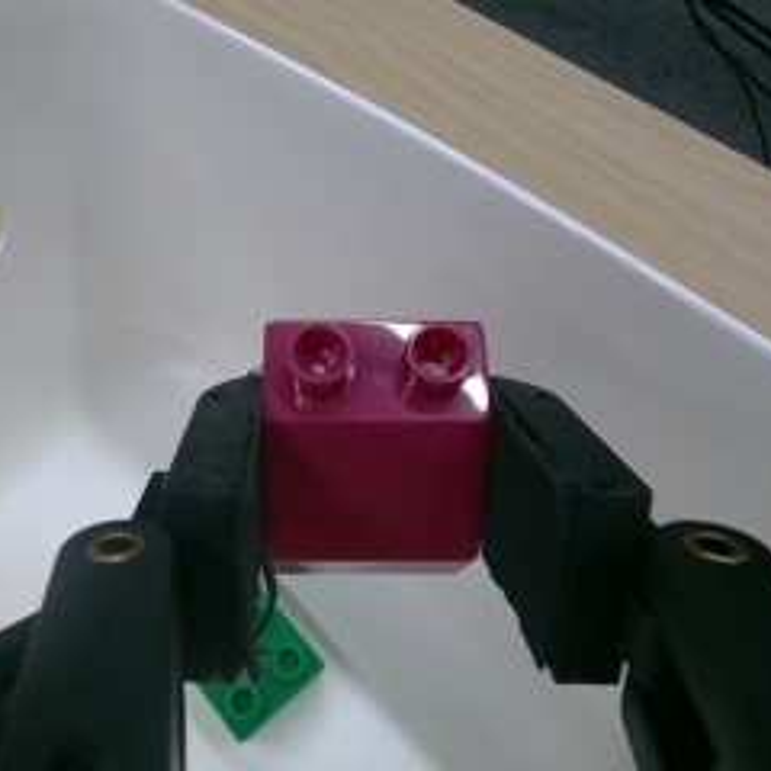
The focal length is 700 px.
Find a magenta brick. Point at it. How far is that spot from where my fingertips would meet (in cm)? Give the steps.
Where the fingertips would meet: pixel (365, 425), depth ≈ 11.2 cm
Magenta brick: pixel (374, 441), depth ≈ 9.2 cm
Forward = object depth − fingertip depth = 9.2 − 11.2 = -2.0 cm
Right of the fingertips ≈ 0.0 cm
Down from the fingertips ≈ 0.1 cm
Straight-line distance = √(forward² + right² + down²) = √((-2.0)² + 0.0² + 0.1²) = 2.0 cm
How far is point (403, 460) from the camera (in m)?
0.093
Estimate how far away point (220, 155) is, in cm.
17.0
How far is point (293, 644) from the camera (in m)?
0.200
